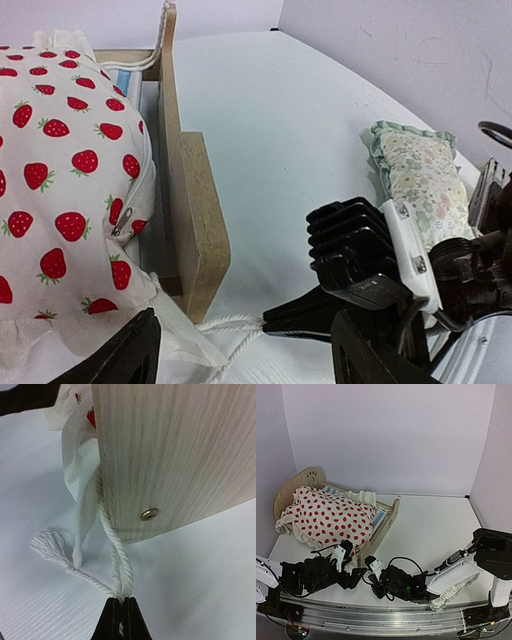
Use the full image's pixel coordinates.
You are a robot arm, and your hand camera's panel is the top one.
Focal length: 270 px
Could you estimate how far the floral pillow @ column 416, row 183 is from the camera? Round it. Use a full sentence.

Along the camera's viewing axis, the floral pillow @ column 416, row 183 is 29 cm out.

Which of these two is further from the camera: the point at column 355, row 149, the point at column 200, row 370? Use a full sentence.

Between the point at column 355, row 149 and the point at column 200, row 370, the object deeper in the scene is the point at column 355, row 149.

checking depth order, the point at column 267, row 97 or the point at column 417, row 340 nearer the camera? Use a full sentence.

Of the point at column 267, row 97 and the point at column 417, row 340, the one in front from the camera's view is the point at column 417, row 340.

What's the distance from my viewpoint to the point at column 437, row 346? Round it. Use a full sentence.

From where the picture was taken, the point at column 437, row 346 is about 21 cm away.

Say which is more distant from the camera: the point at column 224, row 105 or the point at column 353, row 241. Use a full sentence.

Between the point at column 224, row 105 and the point at column 353, row 241, the more distant from the lens is the point at column 224, row 105.

